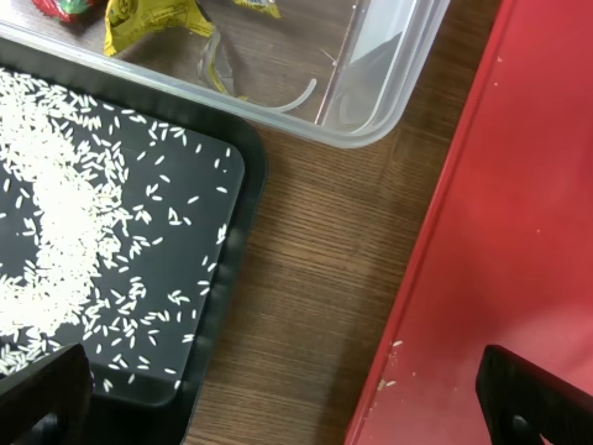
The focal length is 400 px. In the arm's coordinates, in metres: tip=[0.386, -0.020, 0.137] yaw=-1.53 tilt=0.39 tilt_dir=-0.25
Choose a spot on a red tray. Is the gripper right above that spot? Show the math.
Red tray: at (526, 282)
Where the gripper would land: (257, 259)
Gap right in the picture ≈ 0.176 m
Gap up in the picture ≈ -0.017 m
Picture right, in the arm's axes = (cos(yaw), sin(yaw)) = (cos(-1.53), sin(-1.53)) = (0.041, -0.999)
Picture up, in the arm's axes = (-sin(yaw), cos(yaw)) = (0.999, 0.041)
Move = gap right × picture right + gap up × picture up = 0.176 × (0.041, -0.999) + (-0.017) × (0.999, 0.041) = (-0.010, -0.177) m
Goal = tip + move = (0.386, -0.020) + (-0.010, -0.177) = (0.376, -0.197) m
Length of the move = √((-0.010)² + (-0.177)²) = 0.177 m
Lined up (within 0.02 m)? 0.177 ≥ 0.02, so no
